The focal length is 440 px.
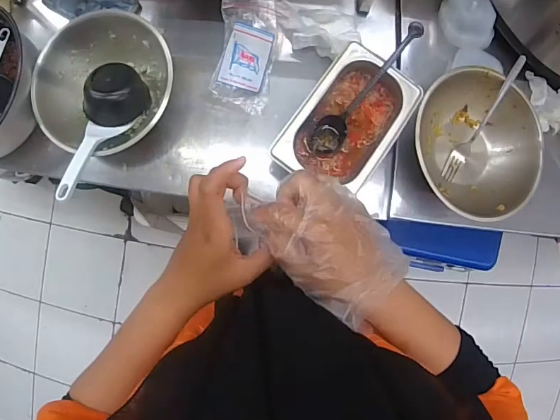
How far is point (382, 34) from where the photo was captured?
0.585m

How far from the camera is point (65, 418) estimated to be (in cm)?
33.4

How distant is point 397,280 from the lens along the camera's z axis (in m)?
0.375

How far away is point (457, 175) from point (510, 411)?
326mm

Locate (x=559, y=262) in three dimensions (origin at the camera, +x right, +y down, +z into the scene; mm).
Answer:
(1043, 226, 1352)

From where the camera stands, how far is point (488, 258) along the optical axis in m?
0.940

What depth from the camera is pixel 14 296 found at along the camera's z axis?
4.616 ft

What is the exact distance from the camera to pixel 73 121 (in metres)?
0.554

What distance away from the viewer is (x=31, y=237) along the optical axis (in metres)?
1.395

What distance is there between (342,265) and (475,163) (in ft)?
1.089

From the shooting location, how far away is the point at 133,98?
0.536 meters

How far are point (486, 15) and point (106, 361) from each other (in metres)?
0.654

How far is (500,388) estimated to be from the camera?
384 mm

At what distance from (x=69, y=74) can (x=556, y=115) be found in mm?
729

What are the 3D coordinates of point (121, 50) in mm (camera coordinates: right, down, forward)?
(-218, -222, 547)

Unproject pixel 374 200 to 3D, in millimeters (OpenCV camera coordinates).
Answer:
(134, -11, 605)
